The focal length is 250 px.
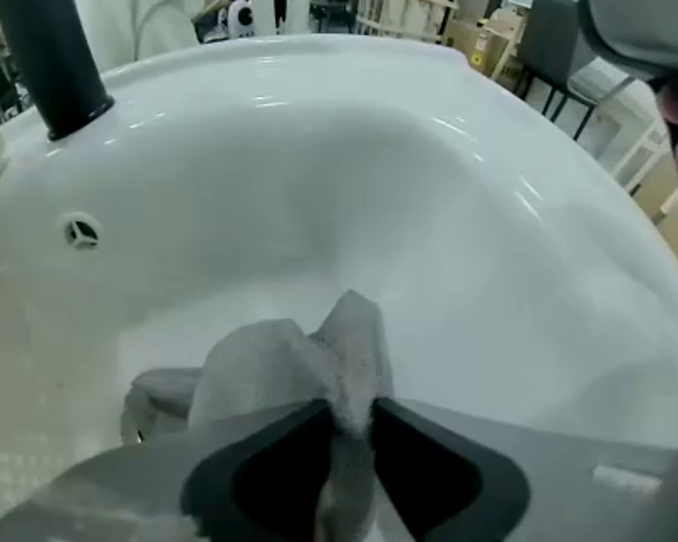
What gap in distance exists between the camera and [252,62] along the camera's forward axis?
0.473 feet

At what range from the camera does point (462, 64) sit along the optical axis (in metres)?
0.189

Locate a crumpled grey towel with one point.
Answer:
(276, 363)

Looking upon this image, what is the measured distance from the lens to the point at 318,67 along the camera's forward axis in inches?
6.27

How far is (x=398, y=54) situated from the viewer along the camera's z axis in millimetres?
176

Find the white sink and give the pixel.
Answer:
[505, 224]

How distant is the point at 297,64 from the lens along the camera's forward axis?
0.154 metres

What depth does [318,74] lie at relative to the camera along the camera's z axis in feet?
0.525

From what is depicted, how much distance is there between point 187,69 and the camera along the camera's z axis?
131mm

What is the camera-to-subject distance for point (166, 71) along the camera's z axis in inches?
4.98
